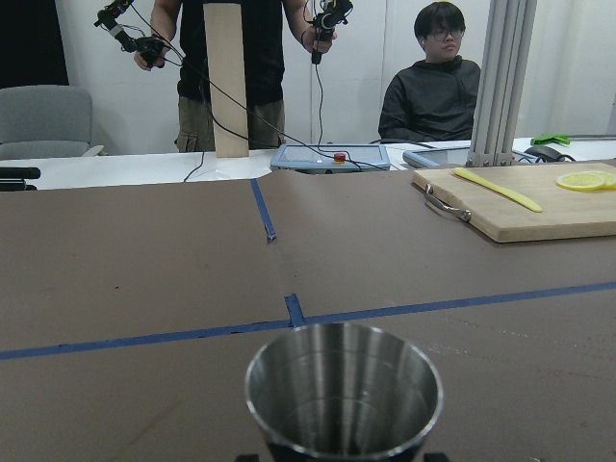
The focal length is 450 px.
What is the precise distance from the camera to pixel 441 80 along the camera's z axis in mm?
1924

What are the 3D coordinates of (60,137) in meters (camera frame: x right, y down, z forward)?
(-1.153, -0.448, 2.074)

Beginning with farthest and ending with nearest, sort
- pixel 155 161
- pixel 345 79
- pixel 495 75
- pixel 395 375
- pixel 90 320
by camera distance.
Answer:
pixel 345 79 → pixel 155 161 → pixel 495 75 → pixel 90 320 → pixel 395 375

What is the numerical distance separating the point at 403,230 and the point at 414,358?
38.8 cm

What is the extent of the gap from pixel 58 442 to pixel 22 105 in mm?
2231

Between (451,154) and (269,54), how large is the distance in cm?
74.2

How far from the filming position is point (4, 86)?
2135mm

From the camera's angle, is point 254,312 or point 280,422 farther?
point 254,312

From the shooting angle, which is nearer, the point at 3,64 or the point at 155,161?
the point at 155,161

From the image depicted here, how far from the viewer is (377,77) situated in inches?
102.02

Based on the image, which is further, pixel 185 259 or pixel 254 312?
pixel 185 259

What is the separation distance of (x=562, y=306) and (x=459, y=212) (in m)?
0.192

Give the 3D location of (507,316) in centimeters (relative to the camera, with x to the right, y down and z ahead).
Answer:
(15.4, 6.4, 34.7)

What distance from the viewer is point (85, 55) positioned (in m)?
2.252

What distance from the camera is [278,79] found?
1.607 meters

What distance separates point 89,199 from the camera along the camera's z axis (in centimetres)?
60.7

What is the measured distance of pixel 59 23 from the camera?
2162 mm

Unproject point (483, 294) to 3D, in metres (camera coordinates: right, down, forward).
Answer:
(0.148, 0.051, 0.377)

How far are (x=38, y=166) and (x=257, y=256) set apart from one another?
3.353ft

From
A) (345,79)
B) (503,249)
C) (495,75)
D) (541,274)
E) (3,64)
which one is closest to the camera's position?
(541,274)

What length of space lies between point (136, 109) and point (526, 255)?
2351 millimetres

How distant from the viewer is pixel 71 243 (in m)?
0.475

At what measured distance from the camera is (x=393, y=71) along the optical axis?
8.505 feet
